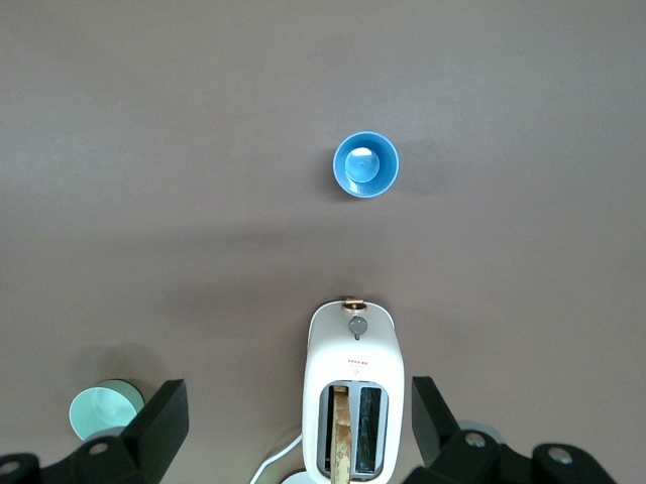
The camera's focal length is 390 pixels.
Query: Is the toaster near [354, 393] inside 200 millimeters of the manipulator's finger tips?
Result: nope
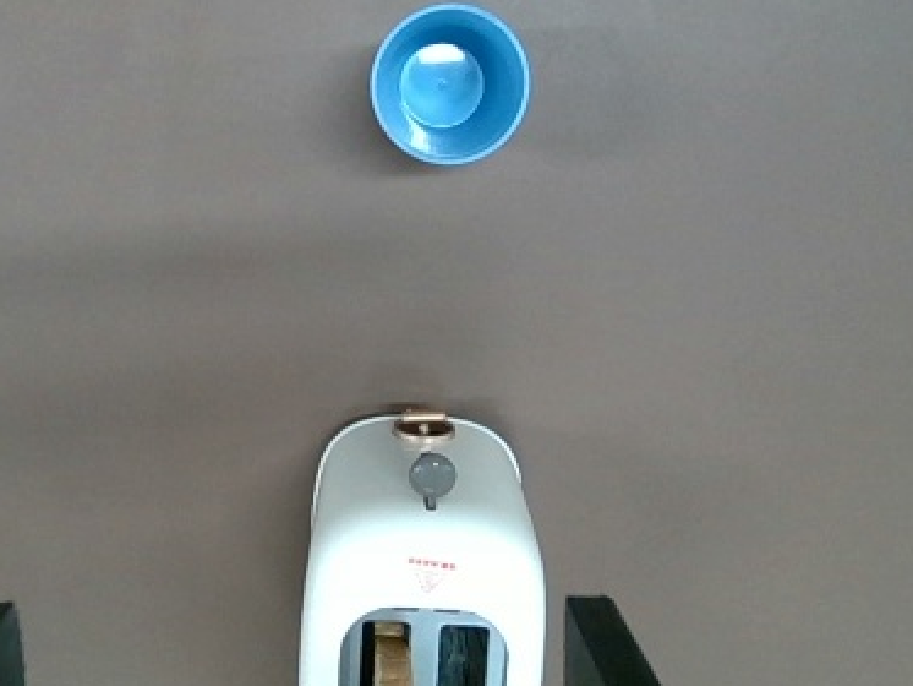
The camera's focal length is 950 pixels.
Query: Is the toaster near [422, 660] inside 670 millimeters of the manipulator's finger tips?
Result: yep
